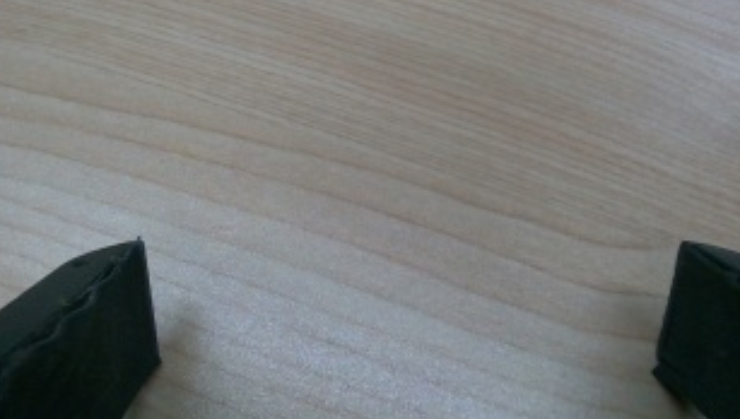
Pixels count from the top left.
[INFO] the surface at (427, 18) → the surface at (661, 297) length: 86 millimeters.
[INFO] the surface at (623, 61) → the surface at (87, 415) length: 134 millimeters.
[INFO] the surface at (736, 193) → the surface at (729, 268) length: 49 millimeters.
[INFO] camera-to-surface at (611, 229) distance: 109 millimeters.
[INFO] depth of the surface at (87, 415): 66 millimeters.
